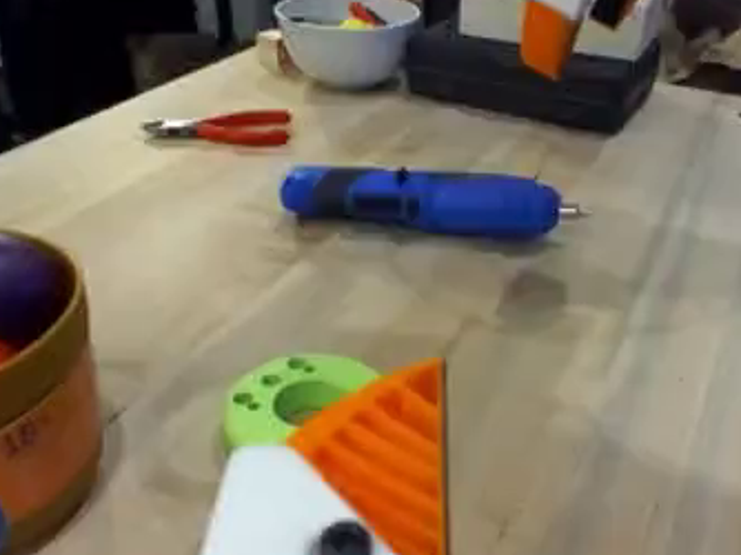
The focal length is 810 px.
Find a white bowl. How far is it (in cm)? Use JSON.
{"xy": [349, 58], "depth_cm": 81.0}
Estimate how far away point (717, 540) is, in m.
0.38
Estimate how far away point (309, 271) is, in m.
0.55
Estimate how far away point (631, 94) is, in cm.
78.1
